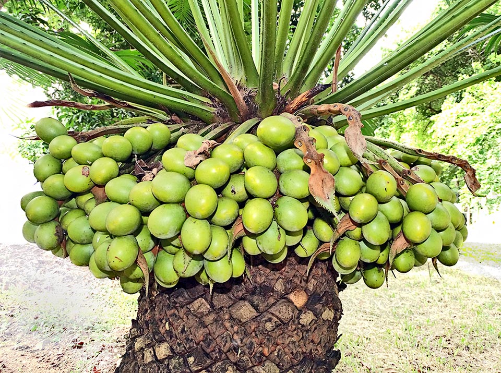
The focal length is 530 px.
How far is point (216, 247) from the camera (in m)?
0.68
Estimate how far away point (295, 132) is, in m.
0.70
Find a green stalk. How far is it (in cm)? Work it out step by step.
Position in the image: (242, 129)
Endpoints: (224, 143), (259, 118)
Span in the image = √((259 - 224)² + (143 - 118)²) = 43 px
Physical span ≈ 6.5 cm
Distance = focal length · physical span / span in the image = 530 · 6.5 / 43 = 80.1 cm
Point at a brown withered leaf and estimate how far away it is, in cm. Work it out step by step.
Position in the image: (316, 168)
Endpoints: (287, 112), (334, 214)
Span in the image = √((334 - 287)² + (214 - 112)²) = 112 px
Physical span ≈ 13.7 cm
Distance = focal length · physical span / span in the image = 530 · 13.7 / 112 = 64.8 cm
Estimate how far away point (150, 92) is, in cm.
81.9
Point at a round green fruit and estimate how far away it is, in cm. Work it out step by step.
Position in the image: (276, 132)
Endpoints: (257, 127), (294, 137)
Span in the image = √((294 - 257)² + (137 - 127)²) = 38 px
Physical span ≈ 4.9 cm
Distance = focal length · physical span / span in the image = 530 · 4.9 / 38 = 68.3 cm
